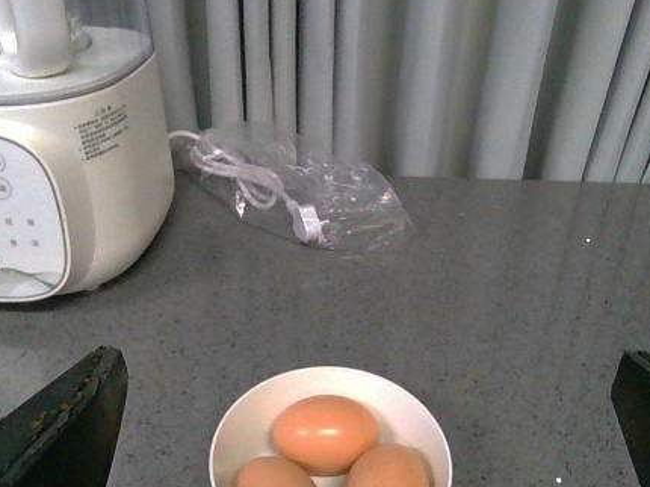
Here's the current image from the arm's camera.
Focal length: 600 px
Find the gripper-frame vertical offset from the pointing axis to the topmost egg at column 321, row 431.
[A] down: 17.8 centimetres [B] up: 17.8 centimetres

[A] down: 17.8 centimetres

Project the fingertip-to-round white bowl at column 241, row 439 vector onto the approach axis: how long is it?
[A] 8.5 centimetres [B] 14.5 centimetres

[B] 14.5 centimetres

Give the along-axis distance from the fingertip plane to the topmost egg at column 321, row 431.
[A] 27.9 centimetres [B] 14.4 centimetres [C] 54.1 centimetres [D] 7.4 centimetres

[B] 14.4 centimetres

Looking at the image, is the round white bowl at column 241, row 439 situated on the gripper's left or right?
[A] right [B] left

[B] left

